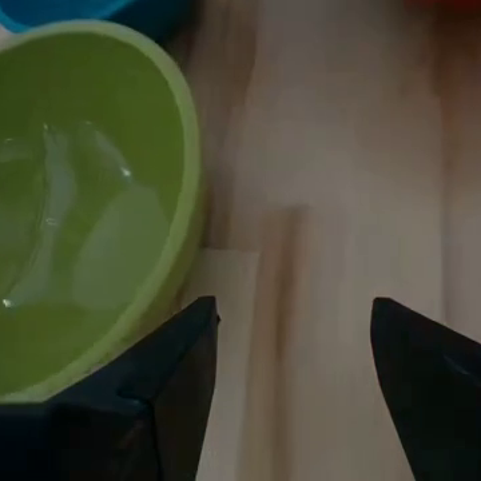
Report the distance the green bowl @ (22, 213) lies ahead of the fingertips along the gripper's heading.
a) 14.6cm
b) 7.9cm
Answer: a)
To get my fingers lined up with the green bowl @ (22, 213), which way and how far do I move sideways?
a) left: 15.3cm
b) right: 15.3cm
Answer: a)
